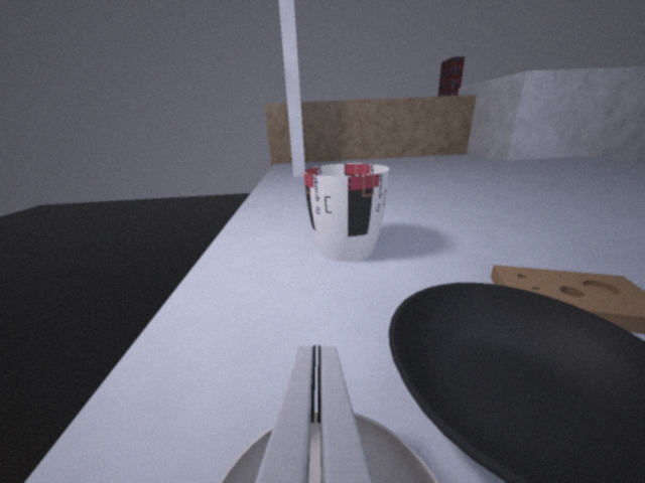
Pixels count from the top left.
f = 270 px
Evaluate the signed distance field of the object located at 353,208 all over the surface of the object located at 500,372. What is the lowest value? 11 cm
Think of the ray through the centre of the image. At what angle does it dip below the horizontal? 23°
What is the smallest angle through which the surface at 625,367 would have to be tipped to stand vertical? 37°
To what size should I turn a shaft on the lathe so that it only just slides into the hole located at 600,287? 2 cm
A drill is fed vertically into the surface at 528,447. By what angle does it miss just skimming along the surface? 90°
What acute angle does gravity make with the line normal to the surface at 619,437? 29°
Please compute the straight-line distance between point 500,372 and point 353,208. 18 cm
